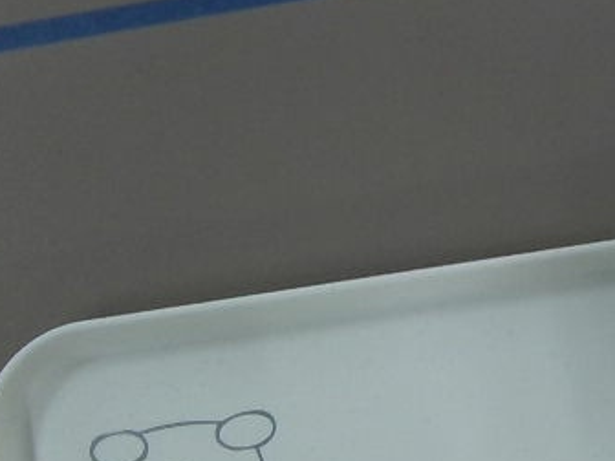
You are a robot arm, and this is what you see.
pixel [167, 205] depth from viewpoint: 30.4 cm
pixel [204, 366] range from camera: 28.5 cm
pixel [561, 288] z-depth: 27.4 cm
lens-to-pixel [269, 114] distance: 30.7 cm
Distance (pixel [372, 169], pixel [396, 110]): 2.3 cm
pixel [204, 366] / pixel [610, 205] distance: 14.7 cm
